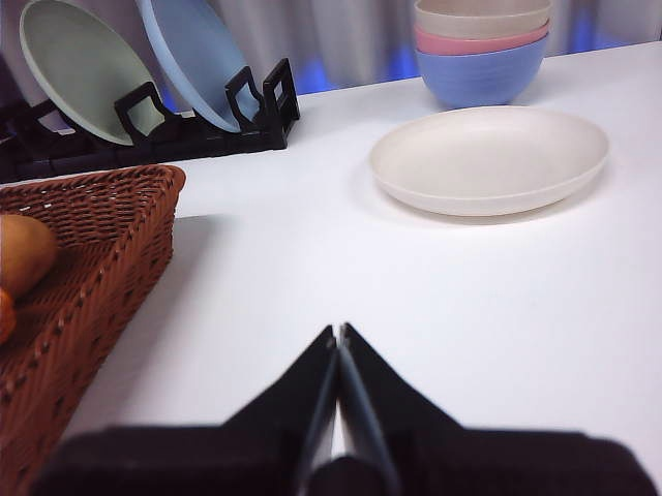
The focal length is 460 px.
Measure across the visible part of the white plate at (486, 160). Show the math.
True span ≈ 18.9 cm
Edge pixels: (373, 168), (606, 154)
Apparent span = √((606 - 373)² + (168 - 154)²) = 233 px
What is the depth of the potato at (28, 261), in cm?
34.0
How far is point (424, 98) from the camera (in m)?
0.64
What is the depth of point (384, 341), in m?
0.28
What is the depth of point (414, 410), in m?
0.09
